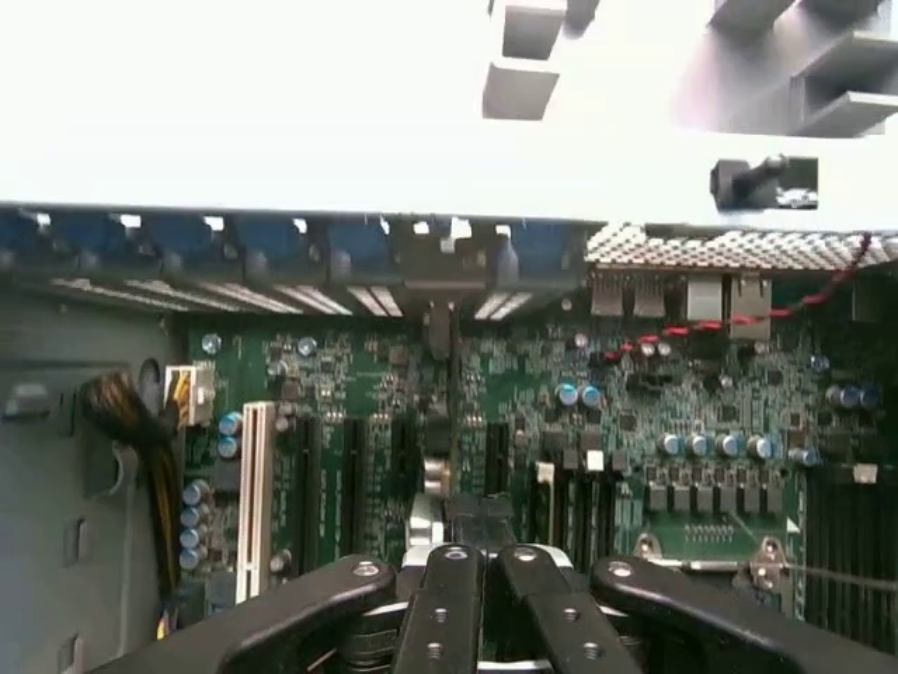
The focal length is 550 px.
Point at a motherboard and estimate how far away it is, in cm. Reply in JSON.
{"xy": [675, 450], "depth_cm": 23.5}
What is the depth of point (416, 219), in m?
0.097
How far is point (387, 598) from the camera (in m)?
0.098
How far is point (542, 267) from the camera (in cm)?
13.6
